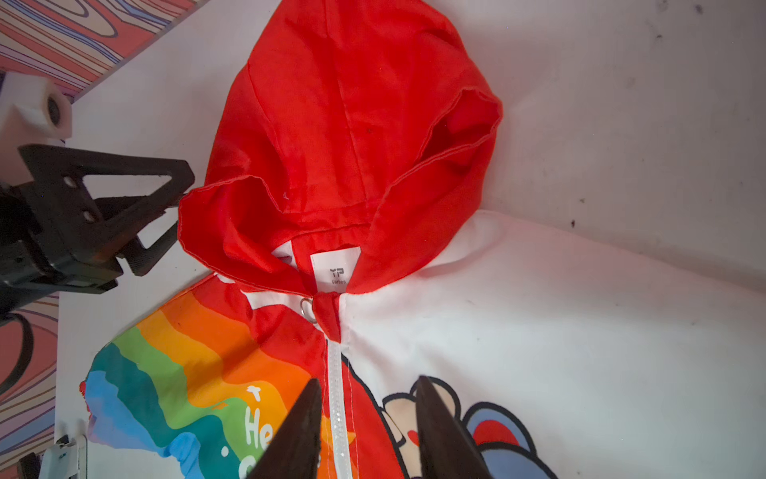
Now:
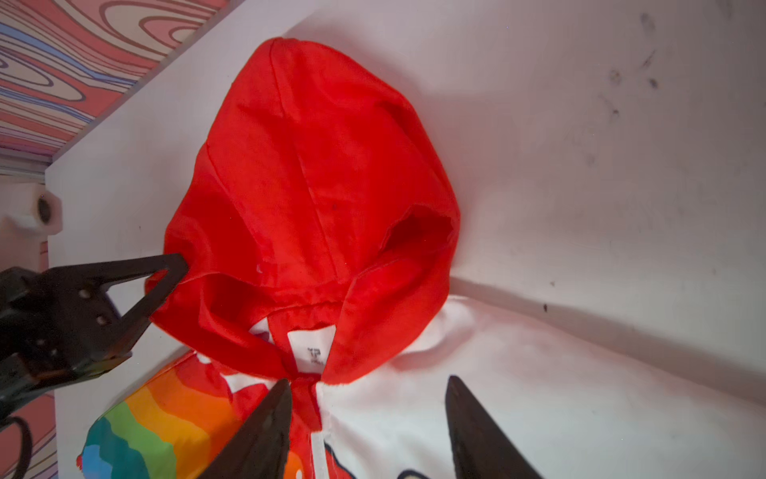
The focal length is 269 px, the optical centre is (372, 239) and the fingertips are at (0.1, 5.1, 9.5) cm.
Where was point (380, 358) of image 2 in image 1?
[406, 268]
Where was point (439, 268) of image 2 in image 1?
[476, 178]
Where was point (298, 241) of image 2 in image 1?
[331, 160]
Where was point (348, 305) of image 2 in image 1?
[379, 214]
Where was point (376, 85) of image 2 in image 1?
[424, 7]
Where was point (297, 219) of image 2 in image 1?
[332, 138]
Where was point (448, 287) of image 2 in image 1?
[481, 199]
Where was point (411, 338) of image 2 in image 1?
[439, 246]
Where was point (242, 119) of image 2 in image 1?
[287, 34]
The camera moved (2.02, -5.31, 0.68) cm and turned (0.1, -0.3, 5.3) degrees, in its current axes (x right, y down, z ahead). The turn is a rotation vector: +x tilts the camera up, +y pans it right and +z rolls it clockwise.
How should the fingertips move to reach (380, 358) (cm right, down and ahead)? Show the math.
Same point in image 1: (406, 268)
Lens distortion: small
With the camera's turn undone = (406, 268) rotated by (-0.1, 0.3, -5.3) degrees = (410, 265)
Disparity in y = 265 − 358 = -93 px
Pixels from centre = 265 − 239 = 26 px
Depth = (focal length × move down − pixels from centre × move ahead) / disparity = (269 × (-5.31) − 26 × 0.68) / (-93) = (-1428.39 − 17.68) / (-93) = -1446.07 / (-93) = 15.5 cm
Right of the camera ≈ 0.5 cm
Down from the camera ≈ 6.5 cm
Offset = (right, down, depth) − fingertips = (0.5, 6.5, 15.5) − (0.1, 5.1, 9.5) = (0.4, 1.4, 6.0) cm
Between the fingers? no
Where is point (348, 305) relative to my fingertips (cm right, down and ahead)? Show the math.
Same point in image 1: (379, 214)
Lens distortion: small
With the camera's turn undone = (379, 214) rotated by (-0.1, 0.3, -5.3) degrees = (378, 214)
Disparity in y = 214 − 305 = -91 px
Pixels from centre = 214 − 239 = -25 px
Depth = (focal length × move down − pixels from centre × move ahead) / disparity = (269 × (-5.31) − (-25) × 0.68) / (-91) = (-1428.39 − (-17)) / (-91) = -1411.39 / (-91) = 15.5 cm
Right of the camera ≈ -1.4 cm
Down from the camera ≈ 3.6 cm
Offset = (right, down, depth) − fingertips = (-1.4, 3.6, 15.5) − (0.1, 5.1, 9.5) = (-1.5, -1.5, 6.0) cm
Between the fingers? no
